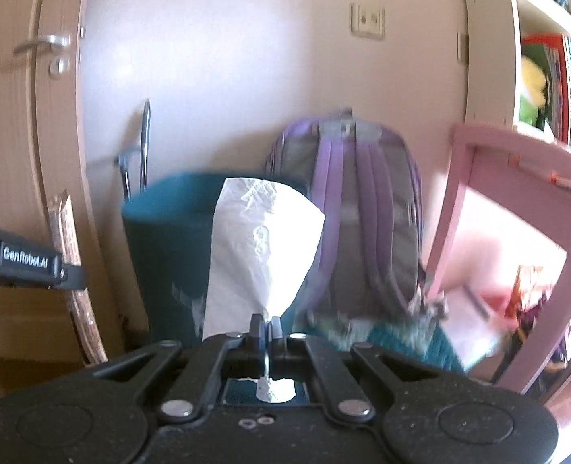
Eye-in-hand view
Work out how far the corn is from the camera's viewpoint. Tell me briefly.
I can't spot any corn.
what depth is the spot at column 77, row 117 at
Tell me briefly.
I'd say 54.9cm.
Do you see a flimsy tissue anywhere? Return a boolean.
true
